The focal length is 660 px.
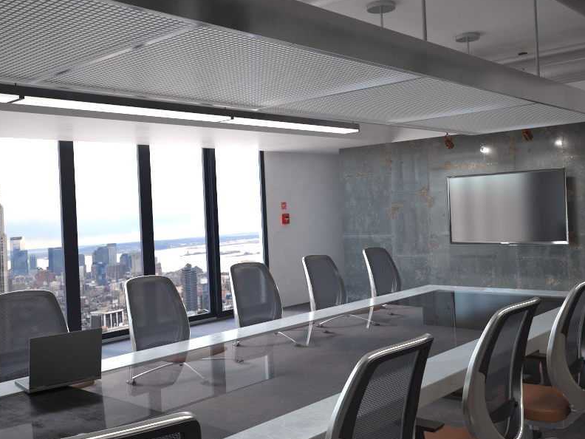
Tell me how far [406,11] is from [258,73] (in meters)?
3.04

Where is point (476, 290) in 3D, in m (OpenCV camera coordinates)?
(1.75, 0.67, 6.25)

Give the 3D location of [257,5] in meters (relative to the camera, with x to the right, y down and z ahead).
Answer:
(-0.14, -0.85, 2.60)

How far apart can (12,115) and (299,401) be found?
4172mm

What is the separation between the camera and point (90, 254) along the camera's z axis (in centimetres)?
825

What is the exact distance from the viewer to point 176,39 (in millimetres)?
2671

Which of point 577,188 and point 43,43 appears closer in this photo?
point 43,43

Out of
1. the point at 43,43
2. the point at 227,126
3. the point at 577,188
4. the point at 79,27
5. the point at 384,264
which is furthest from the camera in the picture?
the point at 577,188

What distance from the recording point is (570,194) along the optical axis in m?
8.22

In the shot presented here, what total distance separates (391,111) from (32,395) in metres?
3.24

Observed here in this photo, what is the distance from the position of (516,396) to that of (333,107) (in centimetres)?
243

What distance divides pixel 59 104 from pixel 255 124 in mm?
2129

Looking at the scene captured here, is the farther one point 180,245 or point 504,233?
point 180,245

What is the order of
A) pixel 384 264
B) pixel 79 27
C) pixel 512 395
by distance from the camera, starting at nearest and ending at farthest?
pixel 79 27 < pixel 512 395 < pixel 384 264

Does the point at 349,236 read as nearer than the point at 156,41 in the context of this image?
No

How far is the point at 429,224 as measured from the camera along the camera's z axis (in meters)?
9.56

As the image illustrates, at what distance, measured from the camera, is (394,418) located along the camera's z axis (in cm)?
235

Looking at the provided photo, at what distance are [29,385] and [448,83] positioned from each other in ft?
9.40

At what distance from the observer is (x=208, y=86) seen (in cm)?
371

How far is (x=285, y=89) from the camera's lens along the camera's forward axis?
12.8 ft

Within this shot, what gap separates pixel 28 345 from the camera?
12.9 ft

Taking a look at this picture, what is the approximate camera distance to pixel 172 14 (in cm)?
228

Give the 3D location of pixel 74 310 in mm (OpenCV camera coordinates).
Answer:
(-2681, 1123, 8062)
